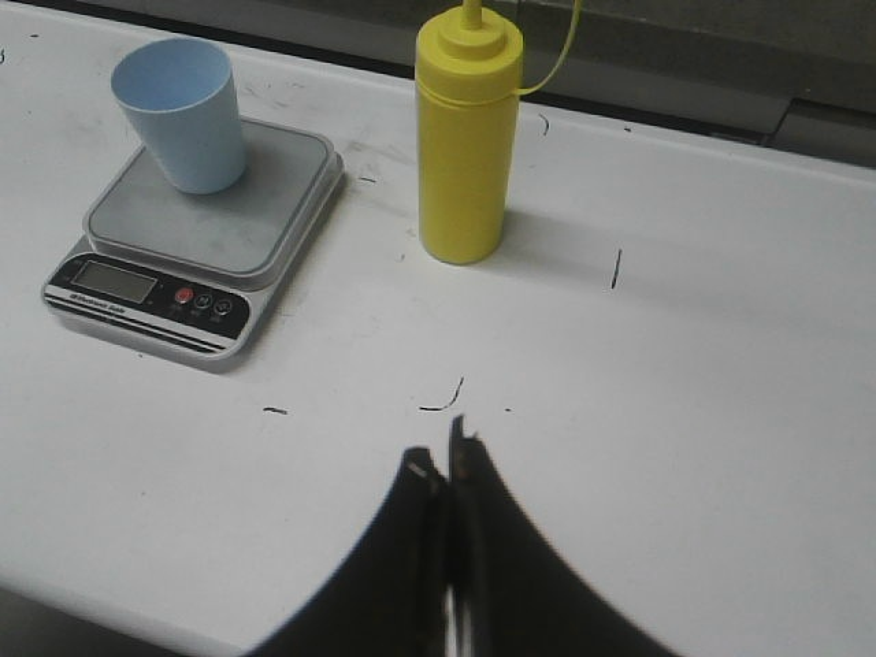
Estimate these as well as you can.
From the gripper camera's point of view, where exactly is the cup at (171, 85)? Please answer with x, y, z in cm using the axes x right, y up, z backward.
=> (-17.6, 15.2, -45.6)
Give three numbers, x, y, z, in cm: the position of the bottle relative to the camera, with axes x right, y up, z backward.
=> (1.9, 14.1, -36.2)
